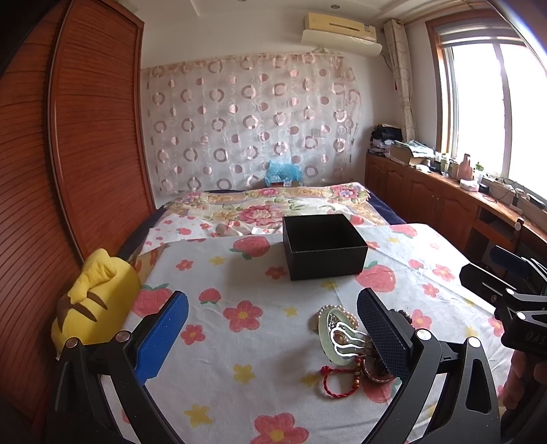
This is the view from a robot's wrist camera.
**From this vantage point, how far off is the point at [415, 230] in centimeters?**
46.3 cm

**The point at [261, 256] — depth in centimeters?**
40.1 cm

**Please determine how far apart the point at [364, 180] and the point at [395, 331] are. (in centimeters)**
255.0 cm

